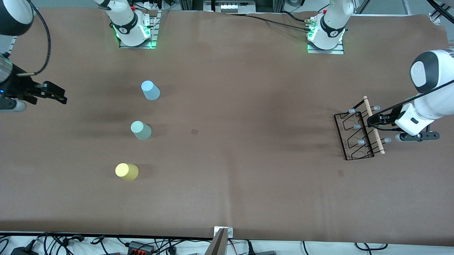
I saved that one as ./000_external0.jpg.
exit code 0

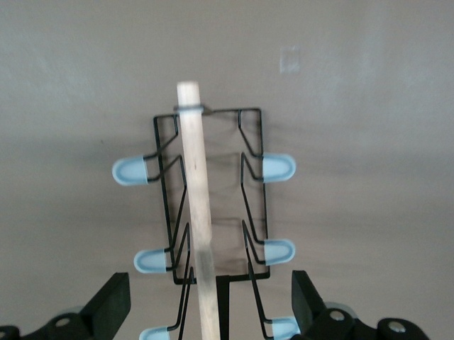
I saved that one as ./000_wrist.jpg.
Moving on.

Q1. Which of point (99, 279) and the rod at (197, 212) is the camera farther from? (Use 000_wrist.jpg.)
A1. point (99, 279)

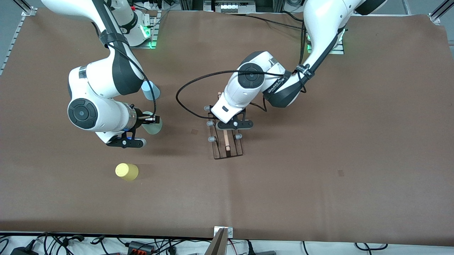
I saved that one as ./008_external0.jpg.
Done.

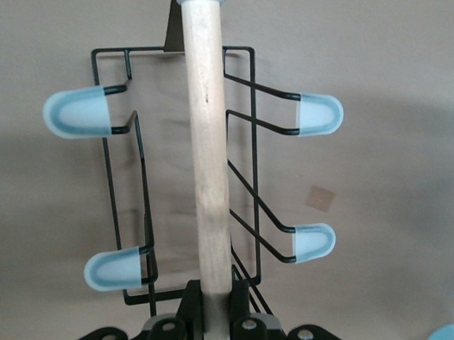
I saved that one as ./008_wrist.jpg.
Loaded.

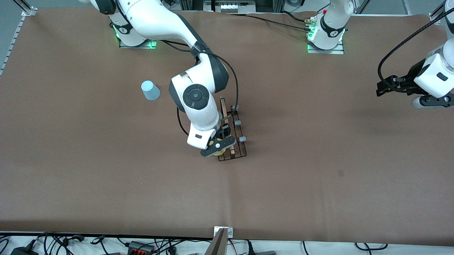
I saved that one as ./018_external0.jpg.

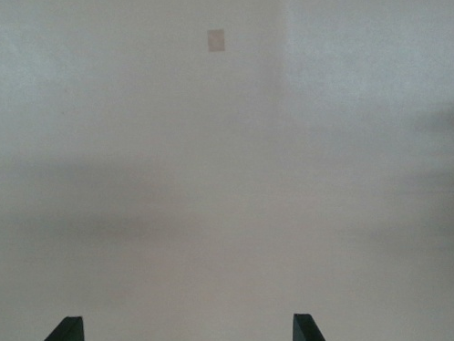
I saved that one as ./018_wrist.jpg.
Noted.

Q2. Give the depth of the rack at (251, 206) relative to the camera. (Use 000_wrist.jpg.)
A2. ~362 millimeters

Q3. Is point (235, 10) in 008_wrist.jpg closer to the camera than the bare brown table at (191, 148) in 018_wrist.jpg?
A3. yes

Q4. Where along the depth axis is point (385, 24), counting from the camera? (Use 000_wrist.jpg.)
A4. ~319 millimeters

